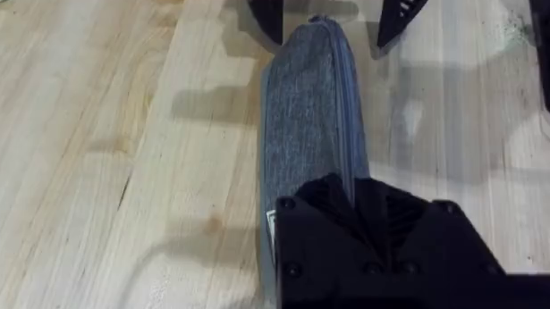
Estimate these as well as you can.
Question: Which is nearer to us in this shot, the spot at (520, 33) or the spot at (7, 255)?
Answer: The spot at (7, 255).

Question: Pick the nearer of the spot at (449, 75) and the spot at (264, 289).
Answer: The spot at (264, 289).

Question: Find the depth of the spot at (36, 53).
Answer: 33.0 cm.

